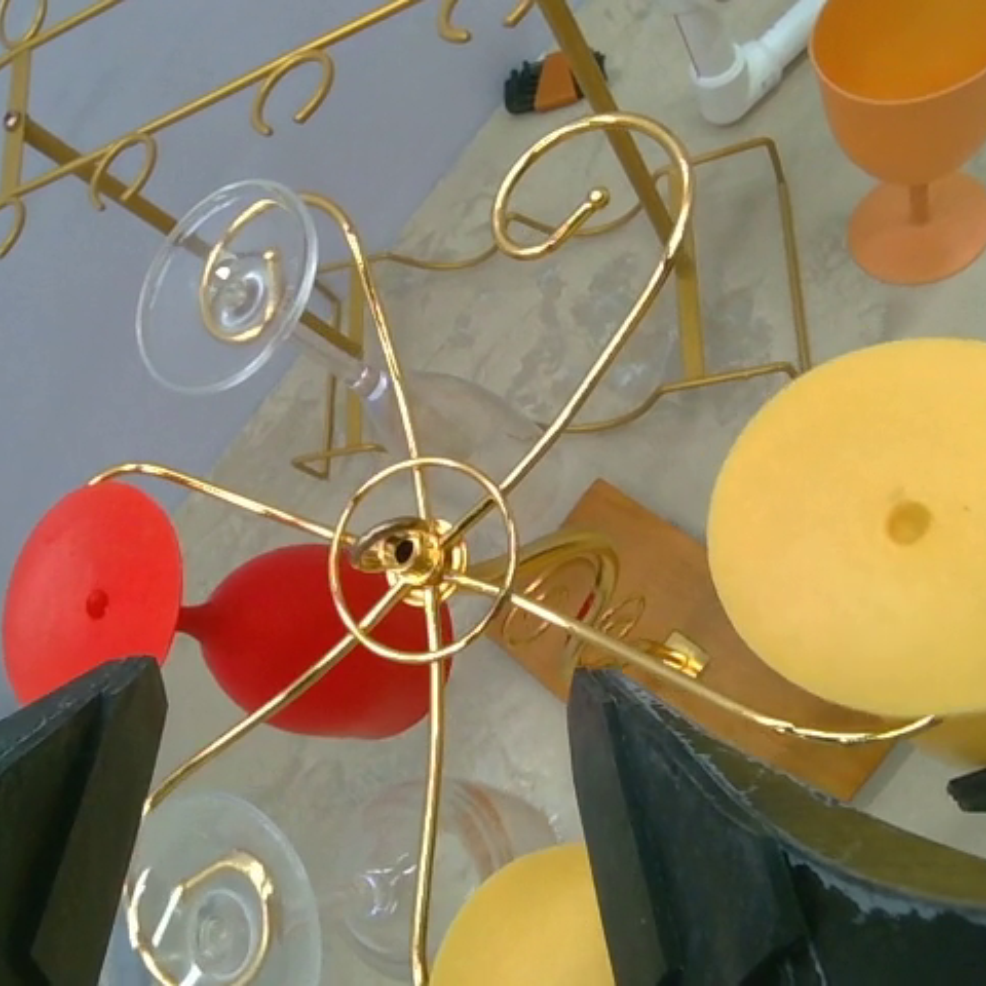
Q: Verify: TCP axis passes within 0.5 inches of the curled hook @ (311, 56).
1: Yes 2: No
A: 2
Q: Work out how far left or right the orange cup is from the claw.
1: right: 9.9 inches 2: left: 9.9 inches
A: 1
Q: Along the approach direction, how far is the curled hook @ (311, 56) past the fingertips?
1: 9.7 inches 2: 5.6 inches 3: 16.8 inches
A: 1
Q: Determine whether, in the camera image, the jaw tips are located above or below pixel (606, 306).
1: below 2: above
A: 1
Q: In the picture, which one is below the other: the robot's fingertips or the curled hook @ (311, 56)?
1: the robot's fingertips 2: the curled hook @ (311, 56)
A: 1
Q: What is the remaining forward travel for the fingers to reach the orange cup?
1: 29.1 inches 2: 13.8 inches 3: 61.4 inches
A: 2
